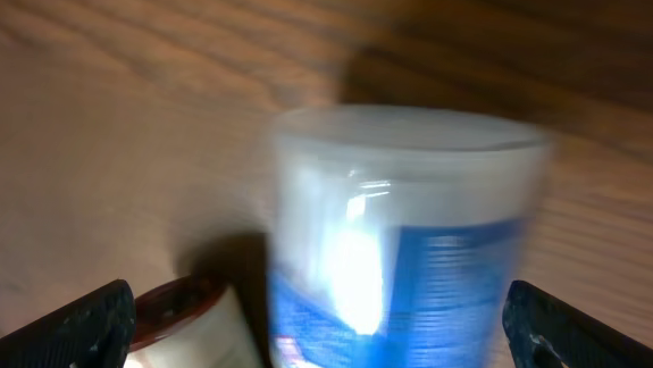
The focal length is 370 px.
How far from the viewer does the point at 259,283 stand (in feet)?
0.643

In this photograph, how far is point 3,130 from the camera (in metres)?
0.230

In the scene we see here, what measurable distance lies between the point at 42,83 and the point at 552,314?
265 millimetres

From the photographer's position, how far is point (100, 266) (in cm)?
23.5

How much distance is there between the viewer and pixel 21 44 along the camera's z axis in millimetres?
206

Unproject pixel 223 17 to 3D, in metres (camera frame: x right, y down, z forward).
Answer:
(-0.046, -0.075, 0.163)

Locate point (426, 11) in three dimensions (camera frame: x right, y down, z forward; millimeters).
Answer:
(37, -64, 137)

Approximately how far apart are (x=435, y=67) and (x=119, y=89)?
6.30 inches

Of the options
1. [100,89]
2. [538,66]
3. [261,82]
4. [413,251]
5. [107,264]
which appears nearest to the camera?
[413,251]

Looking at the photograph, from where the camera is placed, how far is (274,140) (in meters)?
0.170

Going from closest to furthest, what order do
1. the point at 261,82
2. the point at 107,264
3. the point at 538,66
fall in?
the point at 538,66, the point at 261,82, the point at 107,264

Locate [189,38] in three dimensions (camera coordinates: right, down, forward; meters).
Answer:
(-0.065, -0.069, 0.170)

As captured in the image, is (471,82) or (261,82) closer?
(471,82)

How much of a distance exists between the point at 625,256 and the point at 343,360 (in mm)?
111

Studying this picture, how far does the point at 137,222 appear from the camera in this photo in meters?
0.213

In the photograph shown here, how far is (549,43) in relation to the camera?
0.128 meters

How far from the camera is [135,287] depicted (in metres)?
0.229

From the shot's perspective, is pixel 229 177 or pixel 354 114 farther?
pixel 229 177

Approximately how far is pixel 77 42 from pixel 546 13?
22.0 cm

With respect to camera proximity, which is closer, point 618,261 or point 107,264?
point 618,261

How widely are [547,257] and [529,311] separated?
0.076 metres

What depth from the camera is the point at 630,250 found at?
0.449 feet

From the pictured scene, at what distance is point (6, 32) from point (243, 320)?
0.709 ft
